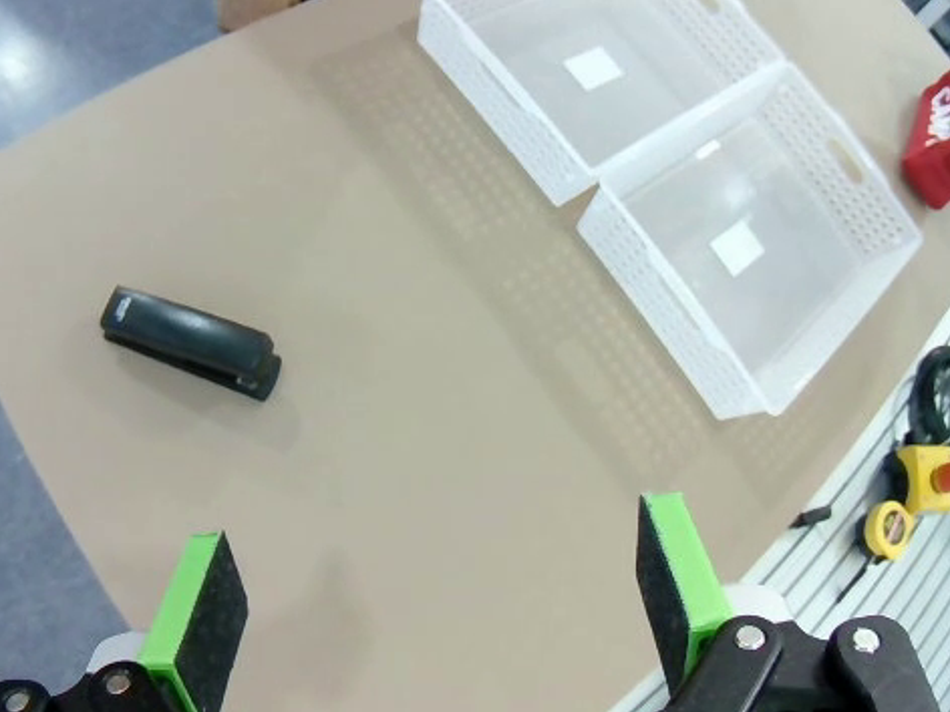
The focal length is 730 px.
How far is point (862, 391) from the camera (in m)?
0.569
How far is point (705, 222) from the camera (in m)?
0.590
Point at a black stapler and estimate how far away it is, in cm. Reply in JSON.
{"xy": [224, 352], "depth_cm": 43.3}
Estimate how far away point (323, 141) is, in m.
0.553
